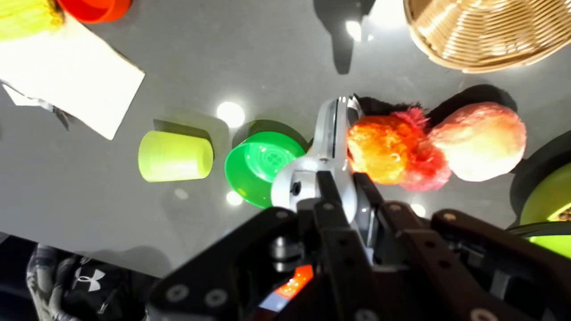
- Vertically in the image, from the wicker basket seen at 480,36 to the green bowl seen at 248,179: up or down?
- down
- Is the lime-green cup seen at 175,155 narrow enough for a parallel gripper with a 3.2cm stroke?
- no
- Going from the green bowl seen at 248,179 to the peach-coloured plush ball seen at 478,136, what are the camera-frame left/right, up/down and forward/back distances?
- 24.3cm to the right / 5.2cm up / 17.5cm back
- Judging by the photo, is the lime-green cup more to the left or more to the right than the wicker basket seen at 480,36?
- left
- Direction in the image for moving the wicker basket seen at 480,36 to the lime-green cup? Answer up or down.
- down
